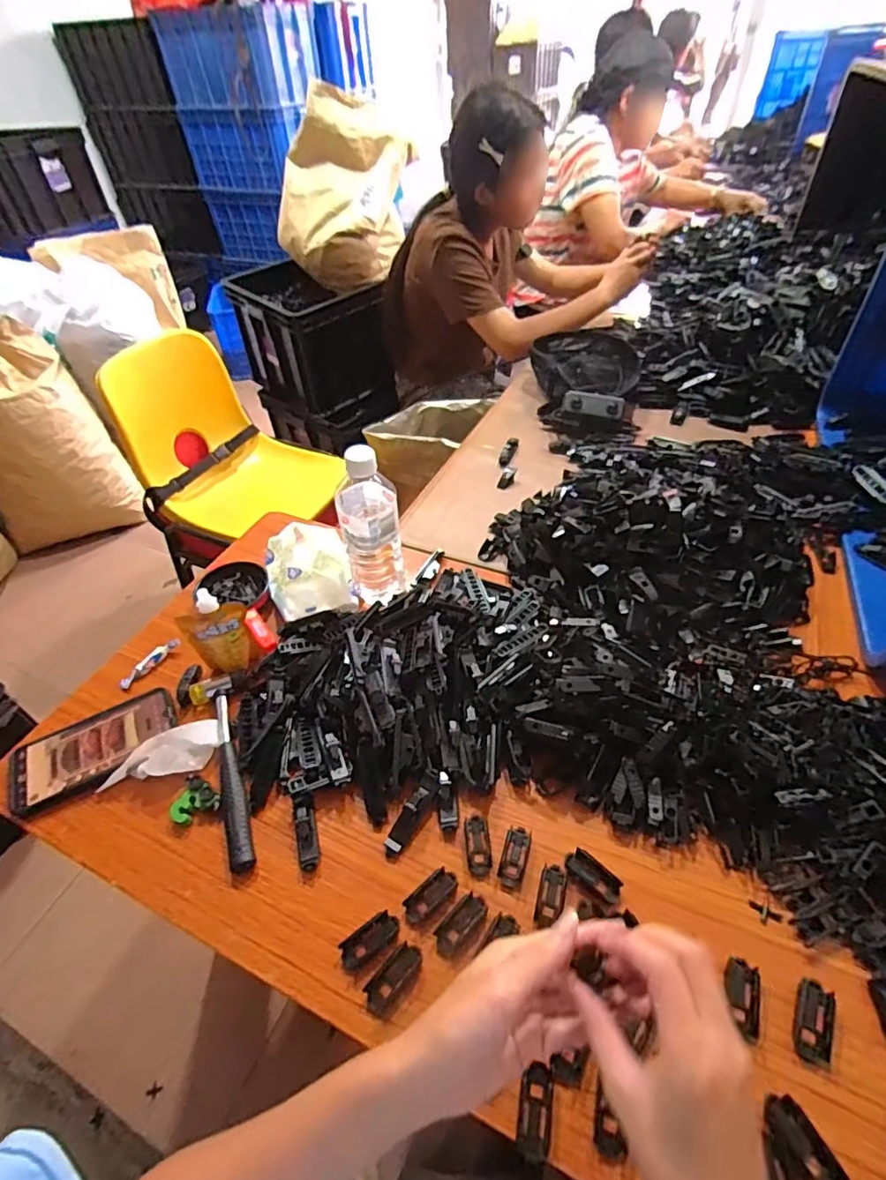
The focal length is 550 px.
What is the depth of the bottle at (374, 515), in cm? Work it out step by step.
Edge pixels: (355, 445), (385, 603)
Physical size ≈ 18.9 cm
Size in the image = √((385 - 355)² + (603 - 445)²) = 161 px
Depth = focal length × physical size / size in the image = 550 × 18.9 / 161 = 64.6 cm
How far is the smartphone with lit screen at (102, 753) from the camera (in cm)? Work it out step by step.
Edge pixels: (7, 789), (176, 716)
Physical size ≈ 19.2 cm
Size in the image = √((176 - 7)² + (789 - 716)²) = 184 px
Depth = focal length × physical size / size in the image = 550 × 19.2 / 184 = 57.4 cm
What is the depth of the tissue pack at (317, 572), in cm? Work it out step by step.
Edge pixels: (292, 521), (311, 615)
Physical size ≈ 12.6 cm
Size in the image = √((311 - 292)² + (615 - 521)²) = 96 px
Depth = focal length × physical size / size in the image = 550 × 12.6 / 96 = 72.2 cm
